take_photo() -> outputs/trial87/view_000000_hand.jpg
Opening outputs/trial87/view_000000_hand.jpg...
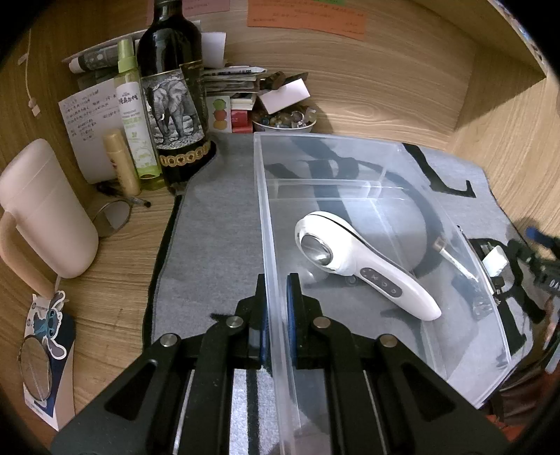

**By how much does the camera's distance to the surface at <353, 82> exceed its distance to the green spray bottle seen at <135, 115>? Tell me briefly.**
Approximately 14.0 centimeters.

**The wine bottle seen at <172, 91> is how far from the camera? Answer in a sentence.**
It's roughly 15.3 centimeters from the lens.

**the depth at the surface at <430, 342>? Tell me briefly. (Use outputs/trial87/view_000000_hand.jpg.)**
Close to 13.9 centimeters.

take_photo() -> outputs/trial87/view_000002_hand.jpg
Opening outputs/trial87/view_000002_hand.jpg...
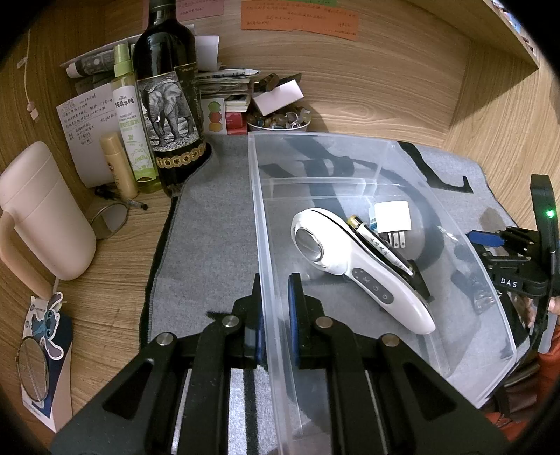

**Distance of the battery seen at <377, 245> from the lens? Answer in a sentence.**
That's 16.9 centimeters.

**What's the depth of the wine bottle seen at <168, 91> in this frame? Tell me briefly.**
Approximately 15.5 centimeters.

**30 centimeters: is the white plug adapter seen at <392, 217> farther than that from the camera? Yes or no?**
No.

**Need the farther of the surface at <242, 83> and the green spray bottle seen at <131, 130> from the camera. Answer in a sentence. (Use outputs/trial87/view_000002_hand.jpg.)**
That's the surface at <242, 83>.

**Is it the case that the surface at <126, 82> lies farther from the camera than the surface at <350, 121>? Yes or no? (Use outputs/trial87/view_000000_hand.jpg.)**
No.

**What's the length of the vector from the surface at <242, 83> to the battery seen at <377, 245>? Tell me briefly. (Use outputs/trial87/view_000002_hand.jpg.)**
Best guess: 24.5 centimeters.

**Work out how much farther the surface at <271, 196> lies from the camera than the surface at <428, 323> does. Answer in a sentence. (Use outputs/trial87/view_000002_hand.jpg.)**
The surface at <271, 196> sits 11.7 centimeters further back.

